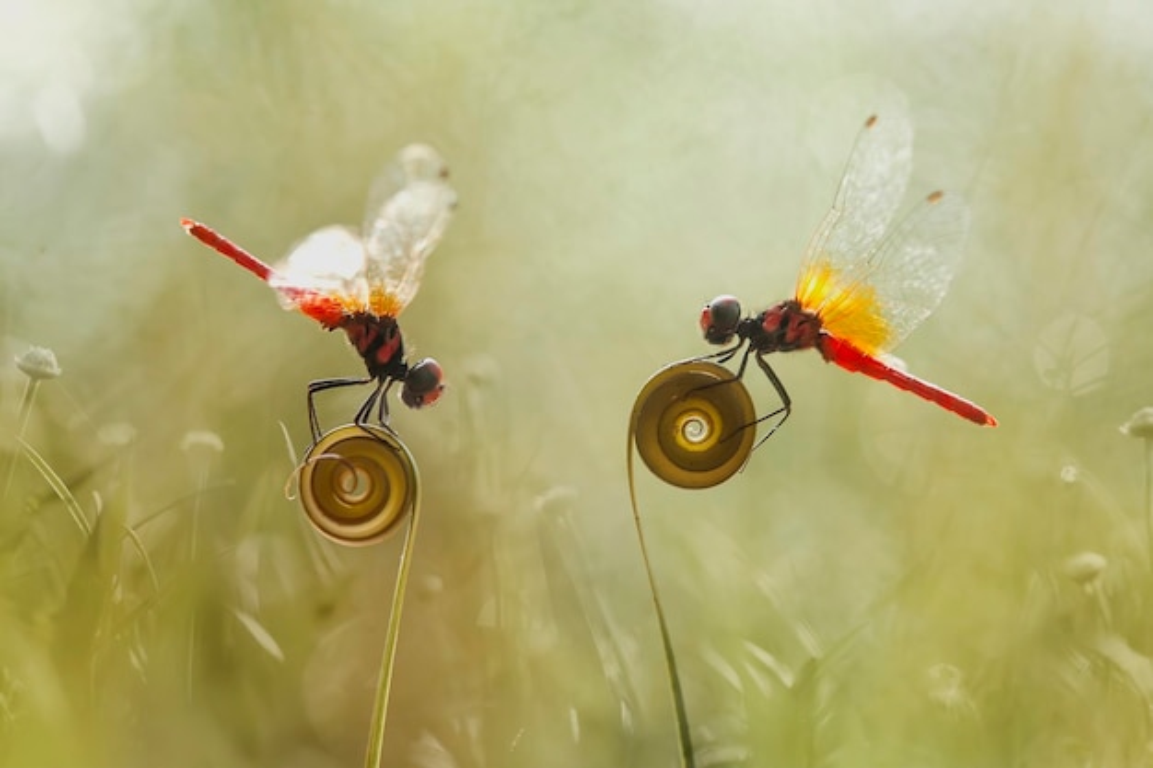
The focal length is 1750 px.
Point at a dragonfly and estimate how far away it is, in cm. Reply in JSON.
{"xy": [859, 277], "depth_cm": 9.6}
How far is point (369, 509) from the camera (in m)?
0.078
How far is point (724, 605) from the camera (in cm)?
11.3
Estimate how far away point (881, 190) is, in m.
0.098
